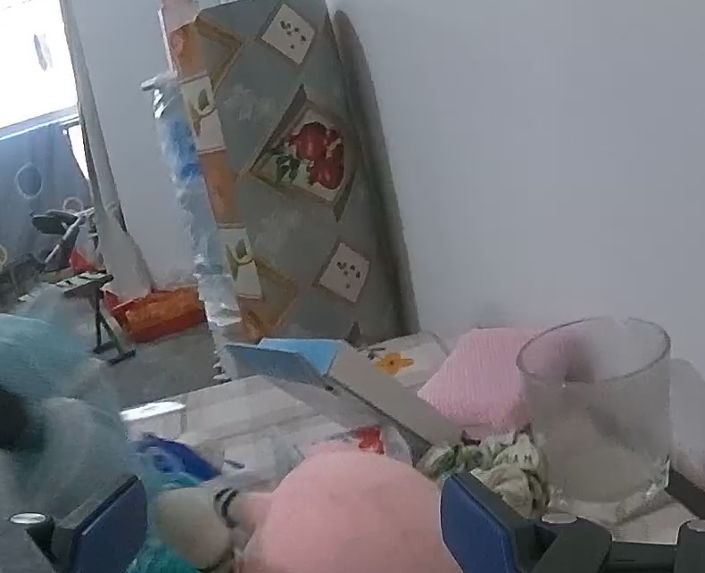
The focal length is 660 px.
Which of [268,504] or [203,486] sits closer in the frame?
[268,504]

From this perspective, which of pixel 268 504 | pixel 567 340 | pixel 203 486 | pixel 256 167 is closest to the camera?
pixel 268 504

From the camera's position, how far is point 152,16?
2.324 meters

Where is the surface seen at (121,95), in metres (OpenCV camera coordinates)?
(-0.870, -0.746, 2.392)

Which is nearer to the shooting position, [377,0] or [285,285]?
[377,0]

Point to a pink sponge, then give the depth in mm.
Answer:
[484,382], 393 mm

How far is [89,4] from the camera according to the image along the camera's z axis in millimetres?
2289

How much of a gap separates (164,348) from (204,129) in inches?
58.53

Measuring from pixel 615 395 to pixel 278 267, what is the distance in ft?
1.789

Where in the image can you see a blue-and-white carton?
(301, 364)

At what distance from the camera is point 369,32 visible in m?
0.711

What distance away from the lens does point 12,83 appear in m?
3.364

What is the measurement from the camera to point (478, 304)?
0.593 meters

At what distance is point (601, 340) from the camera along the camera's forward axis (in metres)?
0.314

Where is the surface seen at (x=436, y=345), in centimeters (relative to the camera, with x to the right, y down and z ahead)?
(6.7, 4.7, 52.9)

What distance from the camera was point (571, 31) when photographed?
33.7cm

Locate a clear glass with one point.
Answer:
(600, 413)

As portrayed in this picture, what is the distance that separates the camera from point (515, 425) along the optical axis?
365 mm

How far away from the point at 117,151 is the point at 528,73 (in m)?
2.314

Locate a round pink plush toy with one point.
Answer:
(345, 565)

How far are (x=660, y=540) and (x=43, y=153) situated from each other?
12.631 feet
